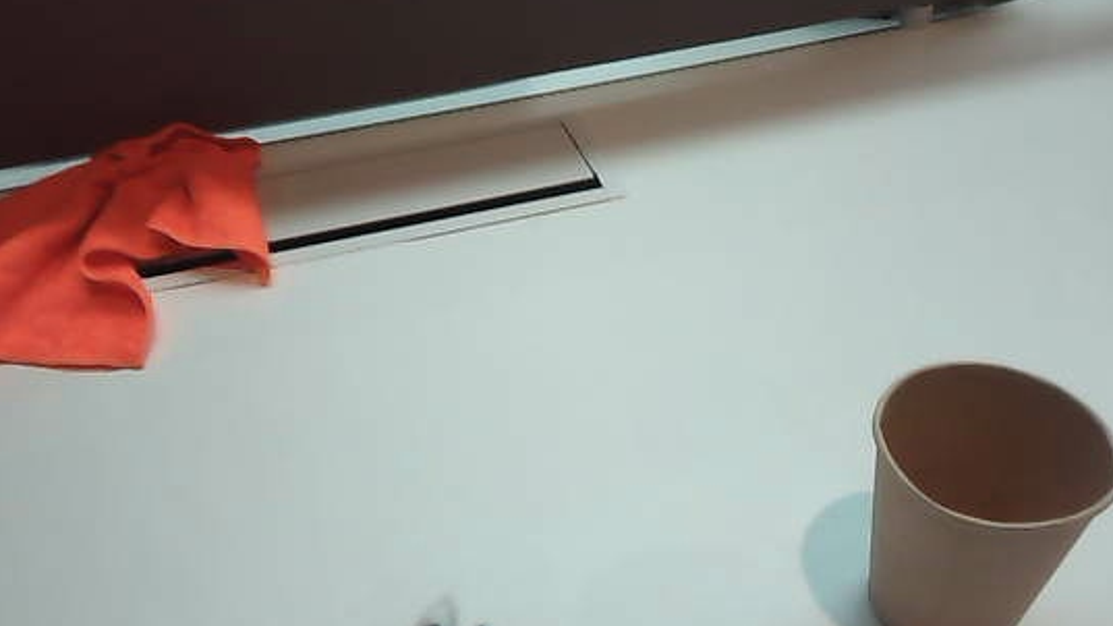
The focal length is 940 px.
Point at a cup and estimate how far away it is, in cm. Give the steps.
Position in the image: (997, 467)
Opposite edges: (875, 610), (1048, 382)
Size in pixels = √((1048 − 875)² + (610 − 382)²) = 286 px
True size ≈ 10.5 cm
Depth = focal length × true size / size in pixels = 940 × 10.5 / 286 = 34.5 cm
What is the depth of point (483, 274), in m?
0.55
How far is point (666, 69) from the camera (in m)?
0.74
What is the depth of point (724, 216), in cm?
57.8
